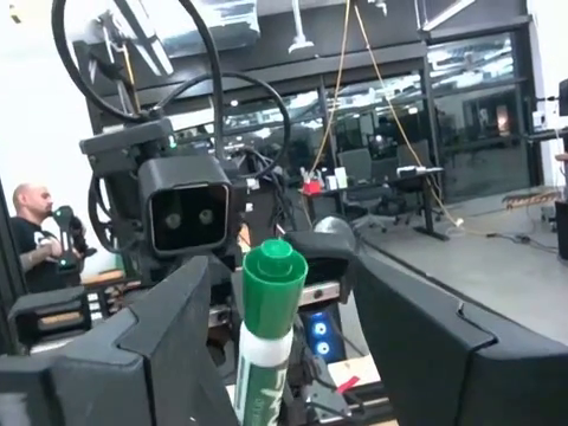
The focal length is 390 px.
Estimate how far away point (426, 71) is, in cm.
470.0
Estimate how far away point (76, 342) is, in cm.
6.1
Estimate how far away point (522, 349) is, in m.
0.06
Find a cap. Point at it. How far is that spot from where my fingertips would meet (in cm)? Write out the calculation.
Where the fingertips would meet: pixel (290, 275), depth: about 10.9 cm
Cap: pixel (275, 266), depth: about 10.2 cm
Forward = object depth - fingertip depth = 10.2 - 10.9 = -0.7 cm
Right of the fingertips: about -0.5 cm
Down from the fingertips: about -0.3 cm
Straight-line distance = sqrt(forward^2 + right^2 + down^2) = sqrt((-0.7)^2 + (-0.5)^2 + (-0.3)^2) = 0.9 cm
